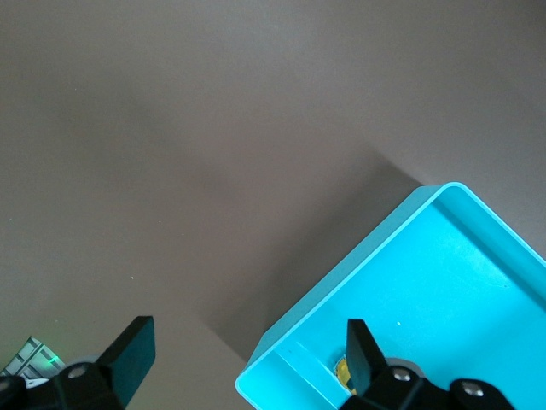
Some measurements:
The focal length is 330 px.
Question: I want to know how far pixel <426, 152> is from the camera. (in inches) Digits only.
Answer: 15.6

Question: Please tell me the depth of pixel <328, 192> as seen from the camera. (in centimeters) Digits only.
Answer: 41.9

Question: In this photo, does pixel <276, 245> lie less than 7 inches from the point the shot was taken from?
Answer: no

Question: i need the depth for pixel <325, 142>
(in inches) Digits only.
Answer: 16.2

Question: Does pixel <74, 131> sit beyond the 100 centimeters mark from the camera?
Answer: no

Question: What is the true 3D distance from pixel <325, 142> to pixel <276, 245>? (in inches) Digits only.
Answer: 5.8

